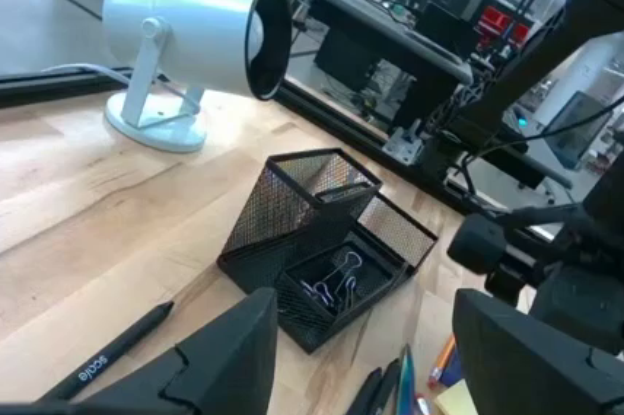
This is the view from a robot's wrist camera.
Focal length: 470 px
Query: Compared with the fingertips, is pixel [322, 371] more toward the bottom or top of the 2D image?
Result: bottom
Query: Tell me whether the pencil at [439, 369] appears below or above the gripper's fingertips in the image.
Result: below
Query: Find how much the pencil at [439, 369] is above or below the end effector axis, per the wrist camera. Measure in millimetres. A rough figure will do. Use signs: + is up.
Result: -185
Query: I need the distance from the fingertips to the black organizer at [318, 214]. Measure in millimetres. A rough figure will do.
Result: 235
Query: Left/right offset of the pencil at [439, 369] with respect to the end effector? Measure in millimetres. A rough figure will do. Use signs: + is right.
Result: +82
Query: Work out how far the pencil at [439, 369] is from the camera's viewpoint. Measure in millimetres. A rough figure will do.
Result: 383
